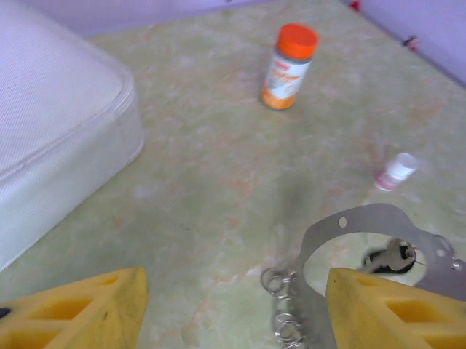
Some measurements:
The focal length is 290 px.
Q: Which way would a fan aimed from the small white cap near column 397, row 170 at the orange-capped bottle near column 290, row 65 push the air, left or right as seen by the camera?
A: left
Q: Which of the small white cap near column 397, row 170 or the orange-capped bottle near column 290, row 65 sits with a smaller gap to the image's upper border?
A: the orange-capped bottle
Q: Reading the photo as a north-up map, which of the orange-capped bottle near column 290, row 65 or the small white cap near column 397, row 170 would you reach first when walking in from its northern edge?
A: the orange-capped bottle
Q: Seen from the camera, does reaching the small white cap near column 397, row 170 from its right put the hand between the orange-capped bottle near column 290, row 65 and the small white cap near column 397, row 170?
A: no
